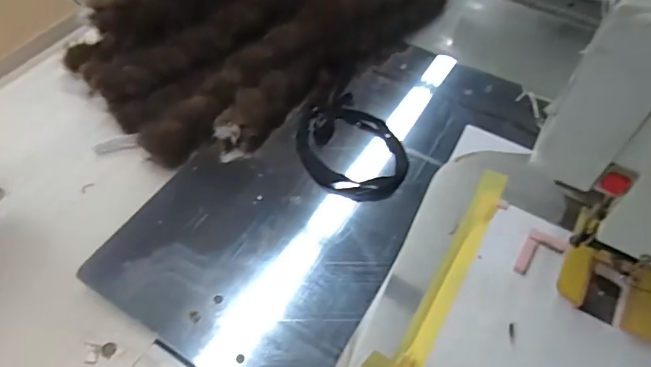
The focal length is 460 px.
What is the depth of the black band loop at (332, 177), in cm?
50.2
